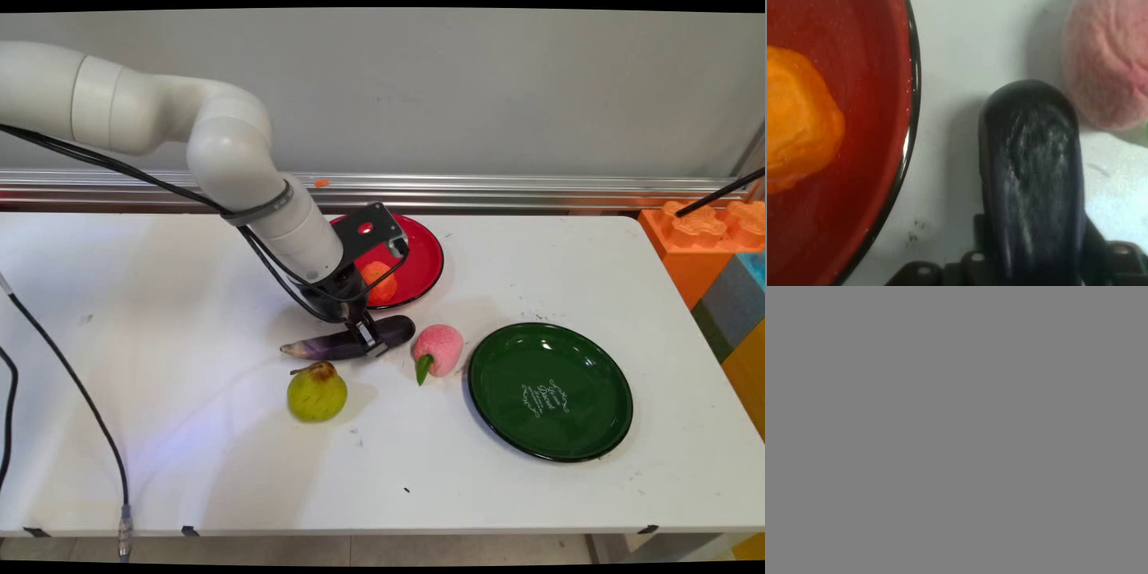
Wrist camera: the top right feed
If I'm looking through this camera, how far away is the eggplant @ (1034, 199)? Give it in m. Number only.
0.158
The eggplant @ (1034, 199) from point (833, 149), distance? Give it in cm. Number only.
9.6
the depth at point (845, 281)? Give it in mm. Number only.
199
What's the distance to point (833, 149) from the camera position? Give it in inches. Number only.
8.2
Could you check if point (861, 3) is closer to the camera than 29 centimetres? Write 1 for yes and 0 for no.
1
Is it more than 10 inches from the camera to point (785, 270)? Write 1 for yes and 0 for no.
0
